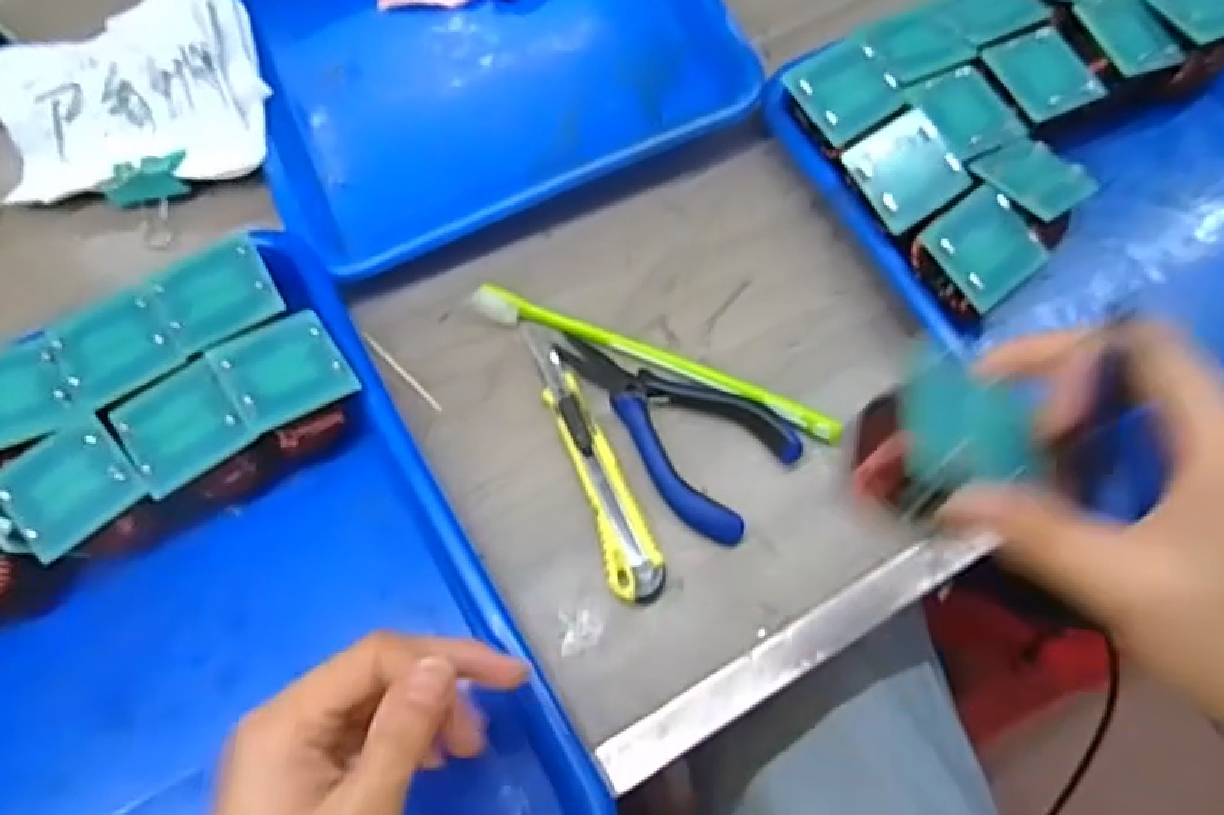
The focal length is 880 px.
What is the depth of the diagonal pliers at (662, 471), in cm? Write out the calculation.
Opposite edges: (564, 337), (740, 542)
Actual size across the view ≈ 12.6 cm
Apparent size = sqrt((740 - 564)^2 + (542 - 337)^2) = 270 px
Distance = focal length * actual size / apparent size = 880 * 12.6 / 270 = 41.1 cm
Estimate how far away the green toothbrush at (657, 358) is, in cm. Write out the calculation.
Opposite edges: (471, 294), (841, 433)
Actual size across the view ≈ 18.9 cm
Apparent size = sqrt((841 - 471)^2 + (433 - 294)^2) = 395 px
Distance = focal length * actual size / apparent size = 880 * 18.9 / 395 = 42.1 cm
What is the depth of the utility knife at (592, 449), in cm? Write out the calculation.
Opposite edges: (547, 338), (642, 605)
Actual size across the view ≈ 13.1 cm
Apparent size = sqrt((642 - 547)^2 + (605 - 338)^2) = 283 px
Distance = focal length * actual size / apparent size = 880 * 13.1 / 283 = 40.7 cm
